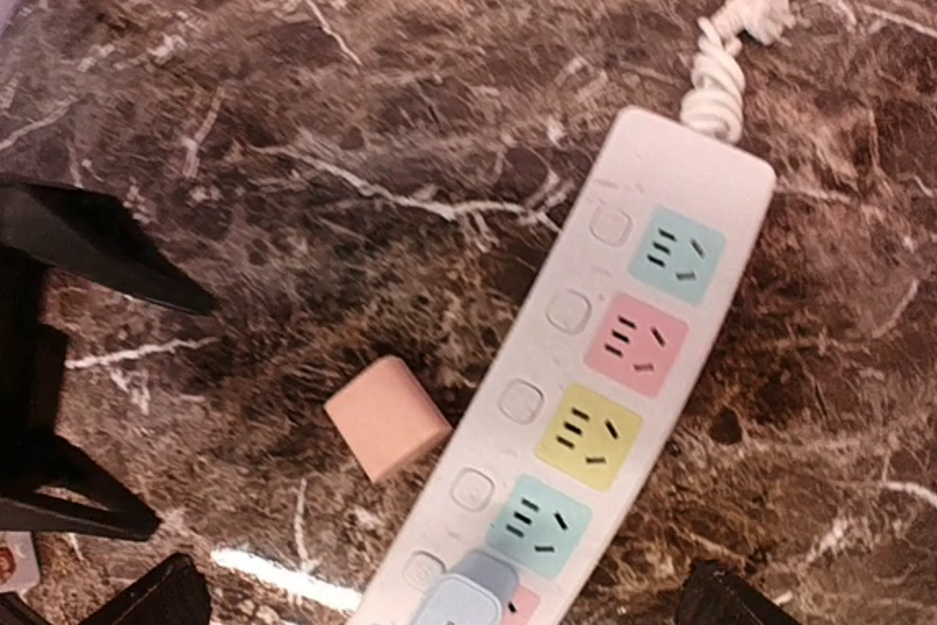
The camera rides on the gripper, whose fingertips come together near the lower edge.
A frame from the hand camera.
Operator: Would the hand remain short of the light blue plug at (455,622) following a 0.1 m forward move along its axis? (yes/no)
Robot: no
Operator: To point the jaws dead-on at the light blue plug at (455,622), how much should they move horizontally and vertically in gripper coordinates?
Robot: right 0.004 m, down 0.084 m
